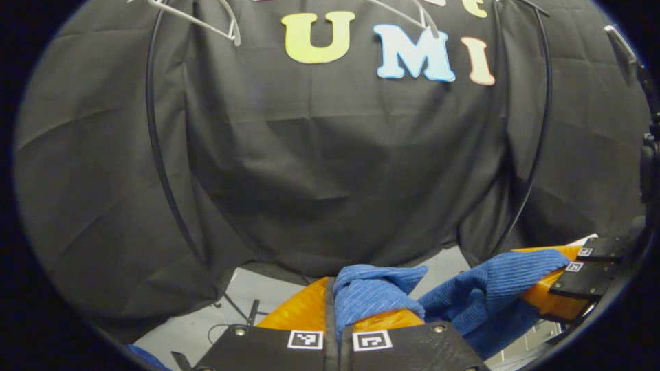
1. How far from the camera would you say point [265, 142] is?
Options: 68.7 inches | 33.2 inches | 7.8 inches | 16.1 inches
33.2 inches
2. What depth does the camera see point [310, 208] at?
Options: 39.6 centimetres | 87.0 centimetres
87.0 centimetres
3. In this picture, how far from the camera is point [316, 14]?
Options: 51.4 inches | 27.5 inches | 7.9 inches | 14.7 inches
27.5 inches
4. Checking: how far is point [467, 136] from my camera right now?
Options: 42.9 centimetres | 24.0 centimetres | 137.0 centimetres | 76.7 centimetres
76.7 centimetres
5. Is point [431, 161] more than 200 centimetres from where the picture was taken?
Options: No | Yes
No
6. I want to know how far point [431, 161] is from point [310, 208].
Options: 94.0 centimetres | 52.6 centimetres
52.6 centimetres
